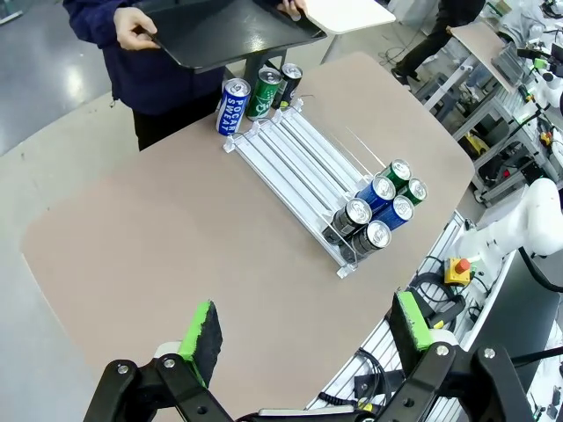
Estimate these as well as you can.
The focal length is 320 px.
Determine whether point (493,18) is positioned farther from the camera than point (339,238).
Yes.
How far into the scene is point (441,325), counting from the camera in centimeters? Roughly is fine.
Around 78 centimetres.
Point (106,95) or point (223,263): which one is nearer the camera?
Point (223,263).
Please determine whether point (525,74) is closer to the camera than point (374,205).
No.
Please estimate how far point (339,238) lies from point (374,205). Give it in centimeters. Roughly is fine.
Around 10 centimetres.
